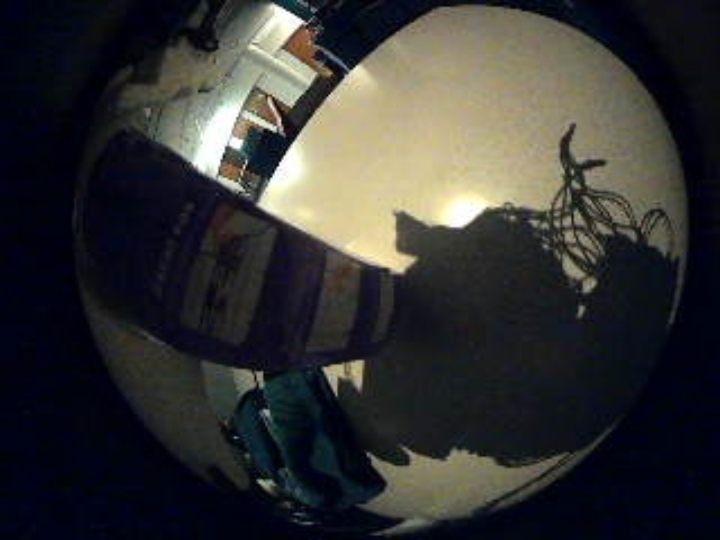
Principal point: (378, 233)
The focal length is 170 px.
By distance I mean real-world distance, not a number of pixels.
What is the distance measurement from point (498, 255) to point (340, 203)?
137mm

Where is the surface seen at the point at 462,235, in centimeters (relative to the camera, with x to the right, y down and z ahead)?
(4.3, 0.4, 8.5)

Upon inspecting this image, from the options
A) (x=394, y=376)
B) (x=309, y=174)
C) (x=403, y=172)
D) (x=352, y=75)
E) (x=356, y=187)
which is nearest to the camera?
(x=394, y=376)

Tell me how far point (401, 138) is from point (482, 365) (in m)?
0.164

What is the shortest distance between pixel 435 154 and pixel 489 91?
0.232ft

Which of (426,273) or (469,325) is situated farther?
(426,273)

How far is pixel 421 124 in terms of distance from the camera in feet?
0.402

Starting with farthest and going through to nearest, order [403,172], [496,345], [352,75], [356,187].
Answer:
[352,75], [356,187], [403,172], [496,345]

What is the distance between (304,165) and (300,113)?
177.57 inches

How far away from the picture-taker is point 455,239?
0.087m

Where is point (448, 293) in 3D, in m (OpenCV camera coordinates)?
(0.035, 0.035, 0.081)

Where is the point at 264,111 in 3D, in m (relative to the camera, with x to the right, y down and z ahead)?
(-3.002, -2.965, 3.187)

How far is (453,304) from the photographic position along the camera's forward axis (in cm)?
7.8

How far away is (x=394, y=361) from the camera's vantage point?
87mm

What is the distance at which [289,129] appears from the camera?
2.879m

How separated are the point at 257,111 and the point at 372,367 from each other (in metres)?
5.287

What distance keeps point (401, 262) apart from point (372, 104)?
193 mm

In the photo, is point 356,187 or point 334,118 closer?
point 356,187

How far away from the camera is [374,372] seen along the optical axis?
9.2 centimetres

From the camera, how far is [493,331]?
0.062 m

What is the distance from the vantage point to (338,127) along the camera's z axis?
8.76 inches

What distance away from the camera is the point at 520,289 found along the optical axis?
60 mm
